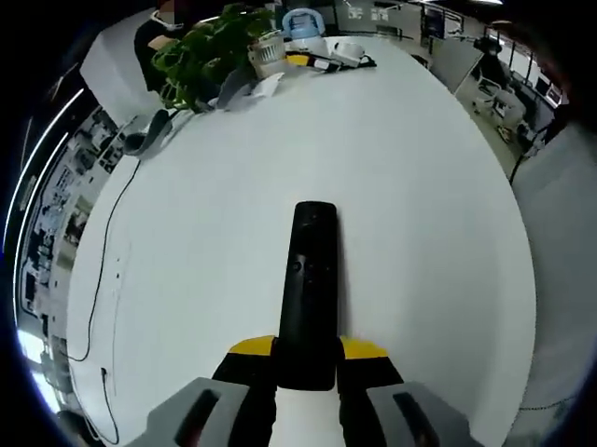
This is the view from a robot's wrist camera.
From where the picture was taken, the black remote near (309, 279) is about 0.126m away.
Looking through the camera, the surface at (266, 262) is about 0.178m away.
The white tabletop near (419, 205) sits 0.172m from the camera.
